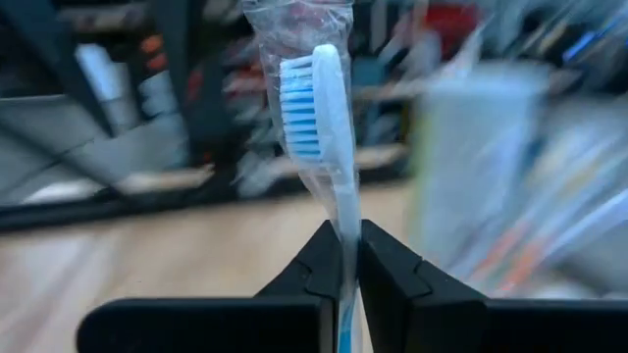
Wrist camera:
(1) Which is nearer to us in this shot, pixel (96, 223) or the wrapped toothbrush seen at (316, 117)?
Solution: wrapped toothbrush seen at (316, 117)
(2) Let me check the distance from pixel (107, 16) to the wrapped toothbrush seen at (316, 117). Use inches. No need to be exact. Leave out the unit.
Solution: 6
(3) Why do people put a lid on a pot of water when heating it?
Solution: A lid traps heat, so the water boils sooner.
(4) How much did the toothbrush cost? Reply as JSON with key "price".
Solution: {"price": "can't tell from the photo"}
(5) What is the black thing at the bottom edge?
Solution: The gripper's jaws
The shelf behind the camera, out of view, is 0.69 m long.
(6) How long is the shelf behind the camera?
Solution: 0.69 m
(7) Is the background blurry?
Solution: Yes, it is.
